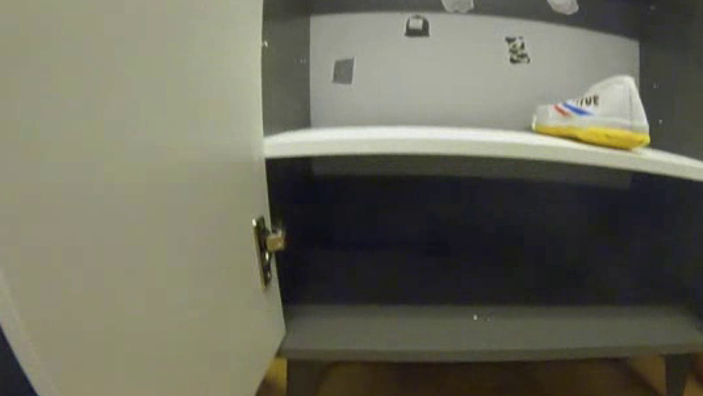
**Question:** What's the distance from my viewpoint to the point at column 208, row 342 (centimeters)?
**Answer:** 25.9 centimeters

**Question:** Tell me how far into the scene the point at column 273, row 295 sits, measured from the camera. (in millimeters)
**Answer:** 389 millimeters

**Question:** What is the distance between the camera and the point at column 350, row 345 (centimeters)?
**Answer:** 38.2 centimeters

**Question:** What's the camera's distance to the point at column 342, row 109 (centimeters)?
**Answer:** 66.6 centimeters

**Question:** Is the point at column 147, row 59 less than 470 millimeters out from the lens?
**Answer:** yes

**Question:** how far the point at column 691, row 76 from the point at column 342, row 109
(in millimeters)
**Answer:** 524 millimeters

